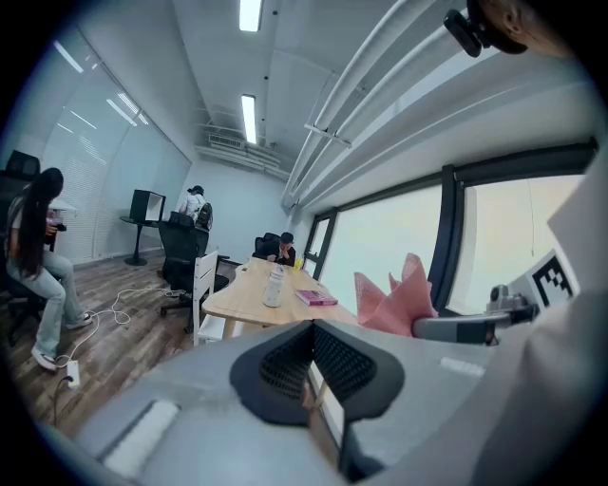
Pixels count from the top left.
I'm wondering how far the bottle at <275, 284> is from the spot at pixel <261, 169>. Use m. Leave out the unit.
3.77
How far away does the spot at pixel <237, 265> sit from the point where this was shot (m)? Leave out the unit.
3.71
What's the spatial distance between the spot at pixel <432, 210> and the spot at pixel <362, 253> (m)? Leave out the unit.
0.78
